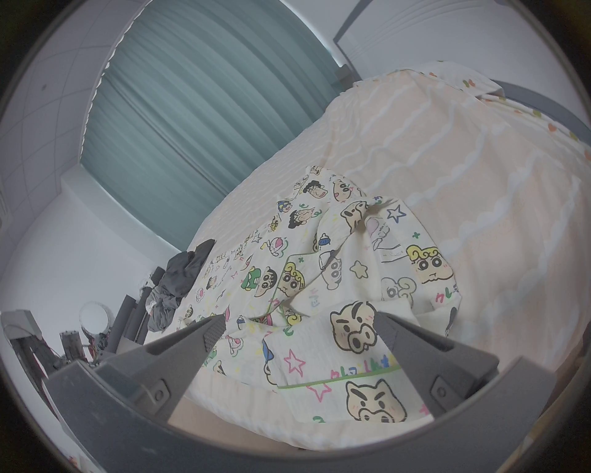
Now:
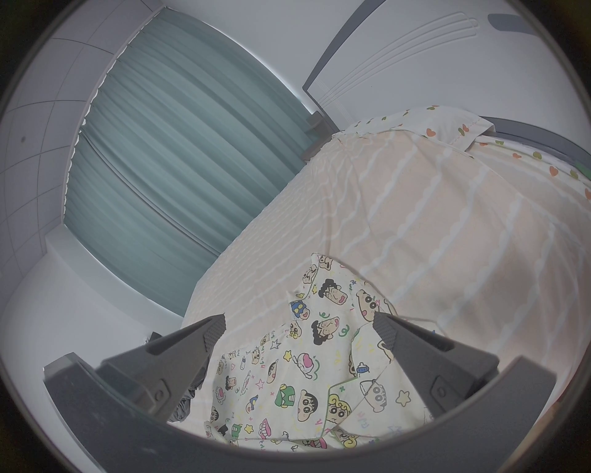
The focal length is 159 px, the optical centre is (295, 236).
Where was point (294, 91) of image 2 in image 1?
[324, 43]
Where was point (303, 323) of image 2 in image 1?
[284, 215]
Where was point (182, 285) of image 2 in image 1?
[191, 222]
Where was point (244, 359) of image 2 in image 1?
[228, 259]
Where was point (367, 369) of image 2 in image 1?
[328, 240]
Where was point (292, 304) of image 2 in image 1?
[278, 202]
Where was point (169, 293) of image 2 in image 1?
[177, 230]
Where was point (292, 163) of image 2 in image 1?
[312, 111]
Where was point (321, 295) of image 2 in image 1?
[305, 191]
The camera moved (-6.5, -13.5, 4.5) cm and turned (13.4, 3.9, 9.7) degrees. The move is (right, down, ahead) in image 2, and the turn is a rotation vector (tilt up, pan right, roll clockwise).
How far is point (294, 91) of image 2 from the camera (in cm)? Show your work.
Same point in image 1: (324, 43)
Lens distortion: too large to triangulate
Depth by eye ≈ 108.9 cm
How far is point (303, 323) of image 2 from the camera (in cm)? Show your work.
Same point in image 1: (284, 215)
Lens distortion: too large to triangulate
Depth by eye ≈ 29.6 cm
